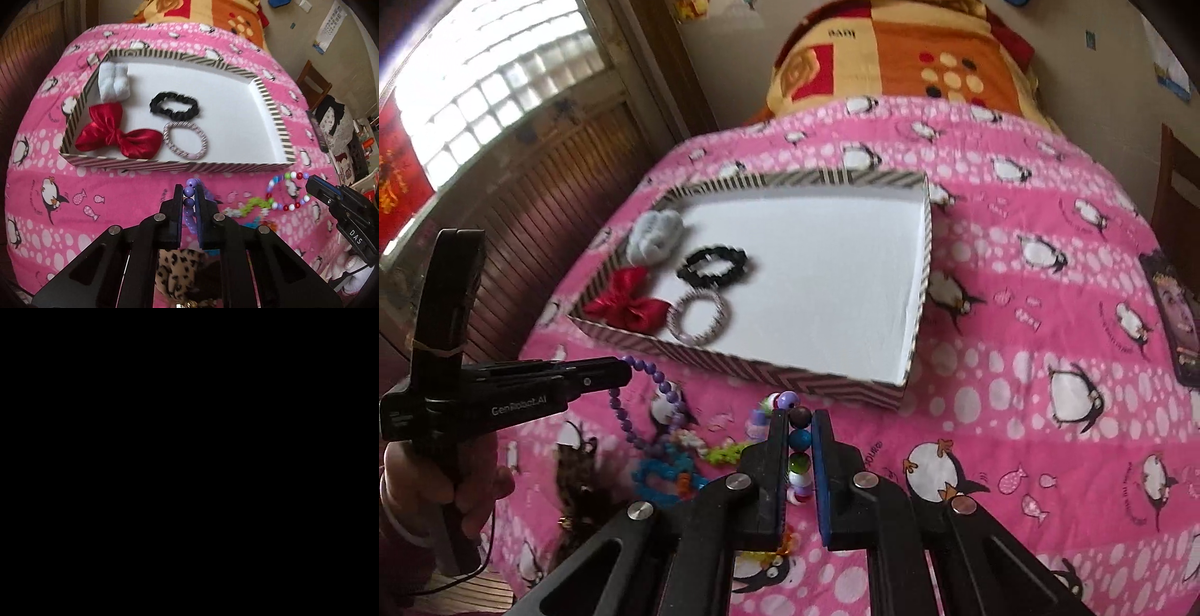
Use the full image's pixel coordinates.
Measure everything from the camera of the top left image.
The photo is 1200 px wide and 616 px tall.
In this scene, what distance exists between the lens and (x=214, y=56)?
0.32 metres

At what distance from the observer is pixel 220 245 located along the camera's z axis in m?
0.06

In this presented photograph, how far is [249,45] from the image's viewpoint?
0.38 metres

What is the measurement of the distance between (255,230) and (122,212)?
13.5cm

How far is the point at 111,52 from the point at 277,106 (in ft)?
1.33

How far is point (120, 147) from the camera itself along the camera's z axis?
144mm

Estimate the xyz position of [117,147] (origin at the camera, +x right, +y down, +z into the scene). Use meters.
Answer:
(-0.087, -0.010, 0.167)

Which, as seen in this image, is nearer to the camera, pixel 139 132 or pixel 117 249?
pixel 117 249

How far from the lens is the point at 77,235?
0.11m

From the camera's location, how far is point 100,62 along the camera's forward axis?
0.580 feet

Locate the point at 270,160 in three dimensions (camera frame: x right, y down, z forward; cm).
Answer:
(14.6, 0.8, 22.8)

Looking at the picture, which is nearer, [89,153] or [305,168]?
[89,153]

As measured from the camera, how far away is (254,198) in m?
0.19

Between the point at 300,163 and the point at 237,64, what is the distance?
12.01 inches

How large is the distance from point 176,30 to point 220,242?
19.04 inches

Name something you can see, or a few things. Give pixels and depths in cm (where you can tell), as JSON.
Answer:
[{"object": "purple bead bracelet", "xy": [189, 203]}, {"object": "red bow", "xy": [114, 134], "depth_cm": 14.9}, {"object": "striped tray", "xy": [179, 164], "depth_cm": 14.9}, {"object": "white scrunchie", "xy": [114, 81], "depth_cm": 16.6}, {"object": "leopard-print scrunchie", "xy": [179, 268], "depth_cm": 10.5}, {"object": "striped hair tie", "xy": [186, 139]}]

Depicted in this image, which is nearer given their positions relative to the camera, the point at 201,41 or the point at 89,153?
the point at 89,153

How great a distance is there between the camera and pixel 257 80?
278 mm
